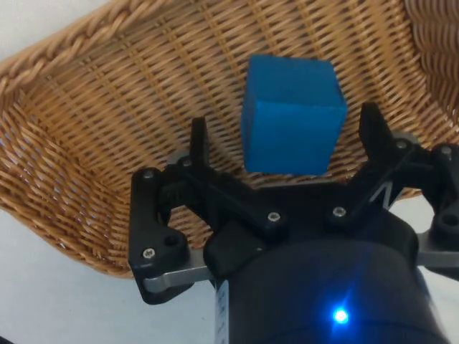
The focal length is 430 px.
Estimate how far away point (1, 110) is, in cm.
27.0
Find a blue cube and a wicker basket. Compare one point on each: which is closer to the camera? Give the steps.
Blue cube: pixel (294, 107), depth ≈ 22.6 cm
Wicker basket: pixel (99, 100), depth ≈ 28.3 cm
Depths: 22.6 < 28.3
Closer: blue cube
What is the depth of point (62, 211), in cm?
30.9
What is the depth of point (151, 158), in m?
0.32
